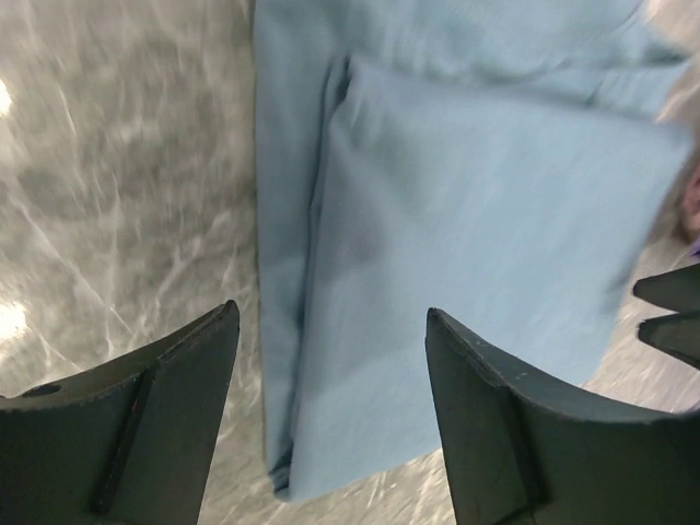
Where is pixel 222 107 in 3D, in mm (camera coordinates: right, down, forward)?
(-46, -58, 157)

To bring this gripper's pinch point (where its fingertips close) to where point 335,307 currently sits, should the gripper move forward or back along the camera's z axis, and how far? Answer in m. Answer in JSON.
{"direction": "forward", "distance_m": 0.049}

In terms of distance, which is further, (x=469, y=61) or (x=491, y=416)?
(x=469, y=61)

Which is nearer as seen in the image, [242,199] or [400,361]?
[242,199]

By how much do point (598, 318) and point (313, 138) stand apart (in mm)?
248

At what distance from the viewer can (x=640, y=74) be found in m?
0.280

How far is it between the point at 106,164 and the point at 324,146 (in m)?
0.080

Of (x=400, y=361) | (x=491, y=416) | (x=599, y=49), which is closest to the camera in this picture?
(x=491, y=416)

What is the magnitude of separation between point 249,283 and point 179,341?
82 millimetres

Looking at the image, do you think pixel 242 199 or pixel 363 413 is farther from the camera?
pixel 363 413

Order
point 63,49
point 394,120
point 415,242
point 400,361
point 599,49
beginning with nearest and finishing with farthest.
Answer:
point 63,49 → point 394,120 → point 415,242 → point 400,361 → point 599,49

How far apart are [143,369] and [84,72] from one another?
101 mm

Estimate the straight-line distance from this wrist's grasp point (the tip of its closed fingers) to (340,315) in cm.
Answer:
5.1

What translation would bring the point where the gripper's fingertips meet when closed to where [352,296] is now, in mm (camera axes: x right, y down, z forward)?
(8, -3, 50)

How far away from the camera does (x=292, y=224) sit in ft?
0.618

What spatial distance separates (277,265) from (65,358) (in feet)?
0.290

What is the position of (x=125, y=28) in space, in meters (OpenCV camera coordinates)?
(-0.071, -0.075, 0.134)

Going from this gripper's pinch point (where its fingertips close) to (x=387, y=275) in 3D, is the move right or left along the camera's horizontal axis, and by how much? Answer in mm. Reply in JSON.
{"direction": "right", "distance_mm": 24}

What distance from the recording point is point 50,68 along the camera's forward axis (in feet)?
0.420

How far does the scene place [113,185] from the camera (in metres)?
0.147

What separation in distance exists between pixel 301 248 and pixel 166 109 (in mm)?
78

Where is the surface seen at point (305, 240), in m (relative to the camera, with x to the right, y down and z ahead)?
(-0.019, -0.011, 0.194)

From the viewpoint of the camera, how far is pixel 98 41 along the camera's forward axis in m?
0.132

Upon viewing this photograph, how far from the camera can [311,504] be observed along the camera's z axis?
0.852 ft

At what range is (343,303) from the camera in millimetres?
199

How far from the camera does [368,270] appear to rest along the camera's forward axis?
197 mm

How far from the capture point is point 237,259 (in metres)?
0.181
